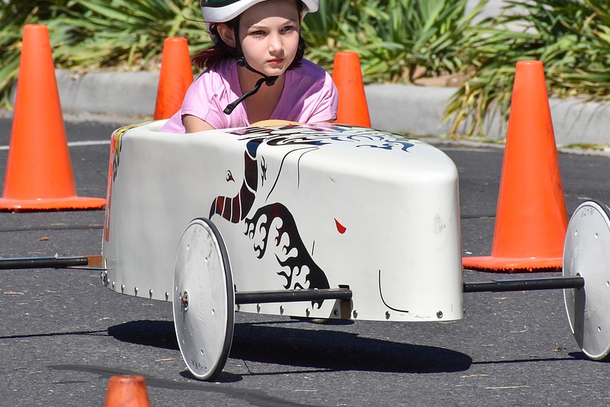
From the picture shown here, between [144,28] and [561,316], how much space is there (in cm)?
1306

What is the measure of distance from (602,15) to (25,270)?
8217 millimetres

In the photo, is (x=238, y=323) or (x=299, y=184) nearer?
(x=299, y=184)

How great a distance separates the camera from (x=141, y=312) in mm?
10182

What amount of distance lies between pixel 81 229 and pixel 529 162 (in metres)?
2.53

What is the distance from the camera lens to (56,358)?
28.6 ft

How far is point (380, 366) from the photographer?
8.57 meters

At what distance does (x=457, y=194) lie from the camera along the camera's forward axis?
795 centimetres

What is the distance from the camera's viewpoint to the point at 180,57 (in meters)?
14.4

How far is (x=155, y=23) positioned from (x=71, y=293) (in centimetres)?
1183

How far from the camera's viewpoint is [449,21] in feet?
67.9

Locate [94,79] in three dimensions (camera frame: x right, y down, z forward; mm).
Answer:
(-1566, -924, 21870)

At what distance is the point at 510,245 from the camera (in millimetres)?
11369

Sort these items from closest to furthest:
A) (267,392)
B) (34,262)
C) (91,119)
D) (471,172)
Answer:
(267,392) < (34,262) < (471,172) < (91,119)

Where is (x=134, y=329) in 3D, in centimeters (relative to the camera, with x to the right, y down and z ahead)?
(-56, 41, 963)

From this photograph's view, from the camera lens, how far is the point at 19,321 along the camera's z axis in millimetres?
9725

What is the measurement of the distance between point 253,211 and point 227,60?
1.17m

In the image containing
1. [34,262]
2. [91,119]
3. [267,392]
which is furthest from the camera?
[91,119]

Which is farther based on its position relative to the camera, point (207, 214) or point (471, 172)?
point (471, 172)

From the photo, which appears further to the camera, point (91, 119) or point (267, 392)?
point (91, 119)

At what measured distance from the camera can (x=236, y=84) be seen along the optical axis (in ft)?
30.8

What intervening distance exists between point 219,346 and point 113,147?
188 centimetres

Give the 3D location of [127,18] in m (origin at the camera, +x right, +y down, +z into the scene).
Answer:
(-1.37, -1.42, 22.60)
